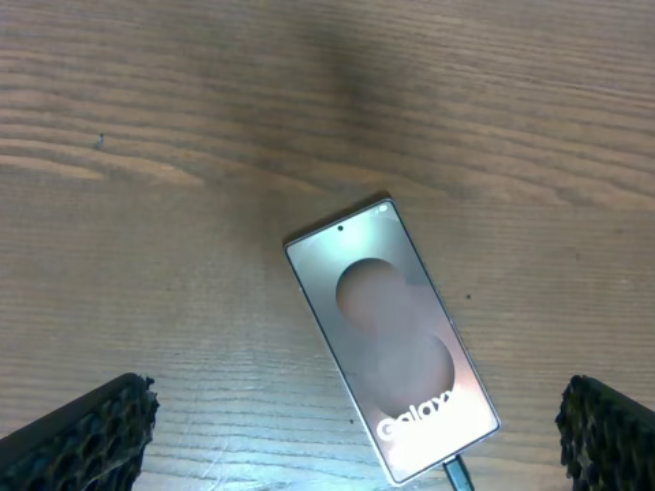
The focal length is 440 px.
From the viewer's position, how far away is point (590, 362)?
0.285m

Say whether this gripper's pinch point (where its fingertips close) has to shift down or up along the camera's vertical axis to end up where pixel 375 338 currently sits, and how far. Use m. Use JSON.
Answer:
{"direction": "down", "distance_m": 0.023}

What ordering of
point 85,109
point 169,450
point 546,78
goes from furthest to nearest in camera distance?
point 546,78 > point 85,109 > point 169,450

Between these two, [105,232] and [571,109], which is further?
[571,109]

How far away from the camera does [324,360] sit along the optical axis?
0.277 meters

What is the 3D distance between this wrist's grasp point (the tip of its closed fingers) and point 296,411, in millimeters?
191

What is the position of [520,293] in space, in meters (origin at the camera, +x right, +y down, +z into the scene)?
(0.130, 0.033, 0.289)

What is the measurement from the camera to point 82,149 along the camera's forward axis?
0.286 metres

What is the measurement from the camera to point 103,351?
27.1 cm

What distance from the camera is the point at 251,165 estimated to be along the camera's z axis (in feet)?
0.952

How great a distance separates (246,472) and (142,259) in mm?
142

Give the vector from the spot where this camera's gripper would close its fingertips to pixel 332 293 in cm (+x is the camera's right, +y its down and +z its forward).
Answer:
(-0.3, -0.4, 17.8)

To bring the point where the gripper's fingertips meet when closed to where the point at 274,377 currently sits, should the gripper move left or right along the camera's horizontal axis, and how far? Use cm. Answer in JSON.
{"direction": "left", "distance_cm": 3.8}

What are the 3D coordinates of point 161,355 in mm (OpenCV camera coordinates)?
(-99, 66, 272)

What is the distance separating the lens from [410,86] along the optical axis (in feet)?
0.997

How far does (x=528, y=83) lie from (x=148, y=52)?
263 millimetres

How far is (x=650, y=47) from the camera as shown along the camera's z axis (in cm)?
32.0

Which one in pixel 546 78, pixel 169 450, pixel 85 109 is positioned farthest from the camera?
pixel 546 78

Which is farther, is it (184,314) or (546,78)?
(546,78)

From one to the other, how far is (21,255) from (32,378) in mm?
72

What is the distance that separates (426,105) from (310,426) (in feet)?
0.735

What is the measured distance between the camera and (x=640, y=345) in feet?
0.947

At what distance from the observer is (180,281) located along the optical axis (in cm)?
27.8

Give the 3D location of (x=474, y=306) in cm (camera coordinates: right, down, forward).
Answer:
(9.7, 4.0, 28.6)

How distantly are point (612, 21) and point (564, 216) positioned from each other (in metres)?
0.162

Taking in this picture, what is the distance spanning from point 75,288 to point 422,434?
226 millimetres
